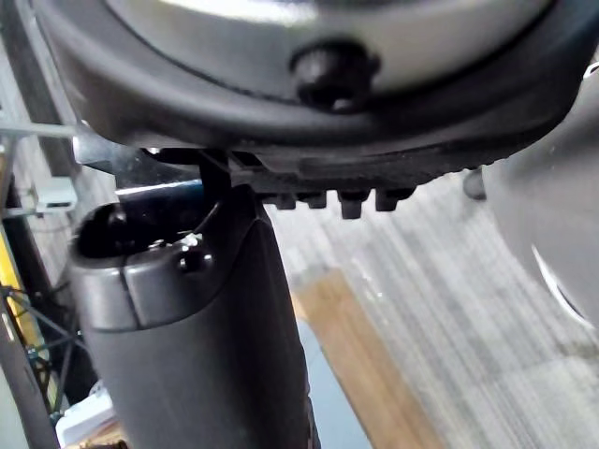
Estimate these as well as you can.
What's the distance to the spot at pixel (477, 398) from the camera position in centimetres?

69.6

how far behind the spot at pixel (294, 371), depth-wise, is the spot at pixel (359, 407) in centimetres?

56.0

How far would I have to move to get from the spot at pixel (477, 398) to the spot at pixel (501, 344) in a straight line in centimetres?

17.4

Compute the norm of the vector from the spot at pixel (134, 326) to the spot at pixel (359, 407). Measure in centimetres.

72.0

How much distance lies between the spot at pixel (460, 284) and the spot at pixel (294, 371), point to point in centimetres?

66.0

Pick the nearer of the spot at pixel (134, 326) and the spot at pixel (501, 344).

spot at pixel (134, 326)

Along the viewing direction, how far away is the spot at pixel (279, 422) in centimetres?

7.1

